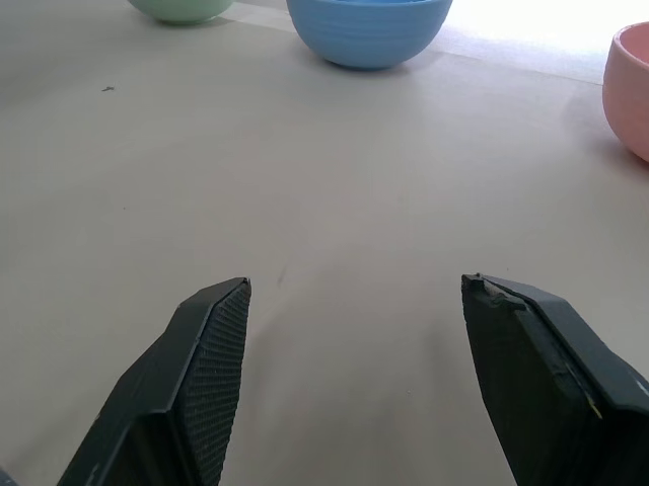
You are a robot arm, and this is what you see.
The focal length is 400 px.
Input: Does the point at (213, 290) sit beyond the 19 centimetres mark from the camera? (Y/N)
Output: N
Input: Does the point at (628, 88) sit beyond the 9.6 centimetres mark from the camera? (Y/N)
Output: Y
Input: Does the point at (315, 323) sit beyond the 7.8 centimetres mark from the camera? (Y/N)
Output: Y
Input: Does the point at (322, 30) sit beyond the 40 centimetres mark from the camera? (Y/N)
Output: N
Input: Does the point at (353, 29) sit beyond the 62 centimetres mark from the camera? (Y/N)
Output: N
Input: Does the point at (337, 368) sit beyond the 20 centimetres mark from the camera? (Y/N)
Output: N
